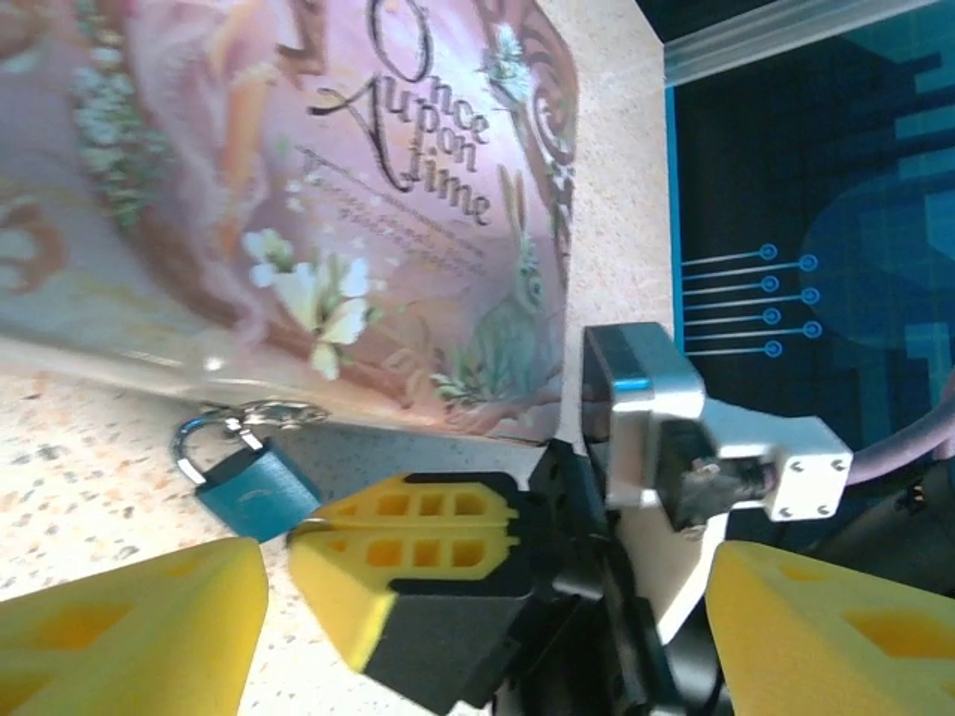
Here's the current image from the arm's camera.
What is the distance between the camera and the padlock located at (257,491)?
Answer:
about 15 cm
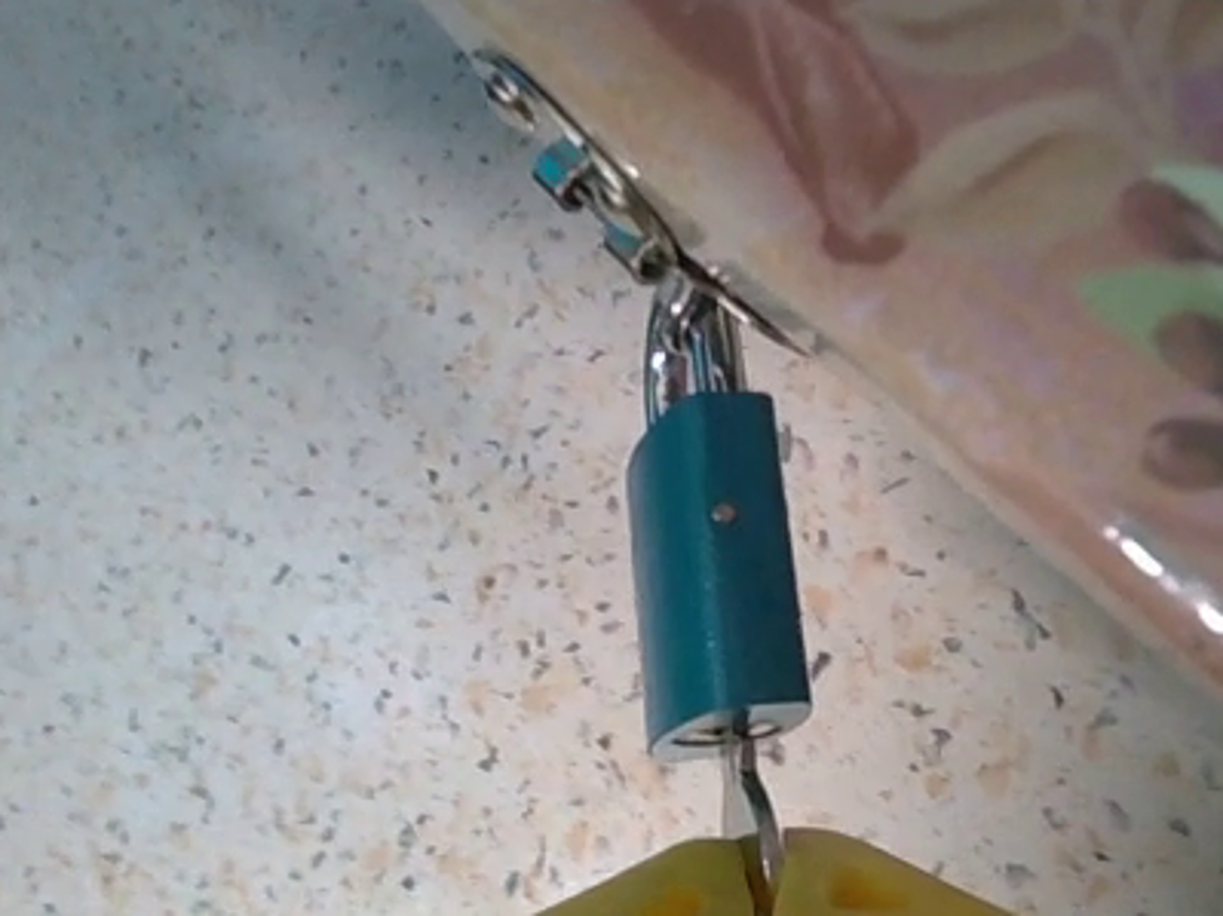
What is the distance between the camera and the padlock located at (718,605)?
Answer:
about 8 cm
